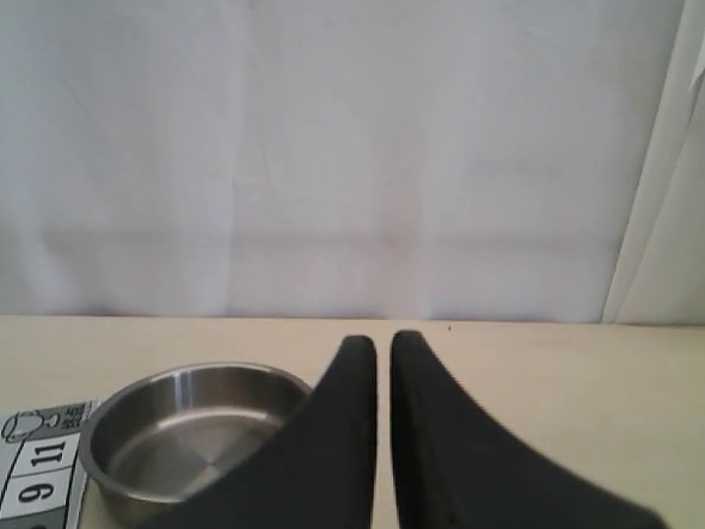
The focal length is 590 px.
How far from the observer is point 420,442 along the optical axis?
3.02 inches

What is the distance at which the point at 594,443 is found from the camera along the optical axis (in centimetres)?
52.3

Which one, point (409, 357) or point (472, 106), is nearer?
point (409, 357)

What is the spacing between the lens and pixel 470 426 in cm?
8.0

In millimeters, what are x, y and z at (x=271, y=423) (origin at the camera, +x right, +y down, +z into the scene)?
(-72, 141, 533)

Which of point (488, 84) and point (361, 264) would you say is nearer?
point (488, 84)

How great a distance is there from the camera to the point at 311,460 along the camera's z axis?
72mm

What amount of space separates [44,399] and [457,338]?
440 mm

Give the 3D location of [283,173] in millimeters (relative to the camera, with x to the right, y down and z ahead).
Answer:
(-79, -105, 675)

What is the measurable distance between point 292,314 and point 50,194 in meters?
0.314

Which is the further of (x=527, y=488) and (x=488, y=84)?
(x=488, y=84)

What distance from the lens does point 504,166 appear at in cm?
67.3

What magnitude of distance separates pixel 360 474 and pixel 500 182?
2.112 feet

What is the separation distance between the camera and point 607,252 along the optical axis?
2.356 ft

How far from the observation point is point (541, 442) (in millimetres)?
521

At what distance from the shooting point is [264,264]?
0.724 meters

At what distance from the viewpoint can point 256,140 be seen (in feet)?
2.159

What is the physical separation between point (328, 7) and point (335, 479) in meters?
0.605

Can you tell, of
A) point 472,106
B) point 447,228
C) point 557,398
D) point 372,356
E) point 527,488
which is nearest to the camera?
point 527,488

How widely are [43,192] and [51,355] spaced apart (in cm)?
18.6

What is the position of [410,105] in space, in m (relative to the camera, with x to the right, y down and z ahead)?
(0.064, -0.175, 0.642)

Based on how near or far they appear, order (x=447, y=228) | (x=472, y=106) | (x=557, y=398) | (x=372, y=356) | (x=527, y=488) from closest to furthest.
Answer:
1. (x=527, y=488)
2. (x=372, y=356)
3. (x=557, y=398)
4. (x=472, y=106)
5. (x=447, y=228)

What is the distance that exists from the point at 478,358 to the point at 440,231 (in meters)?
0.156
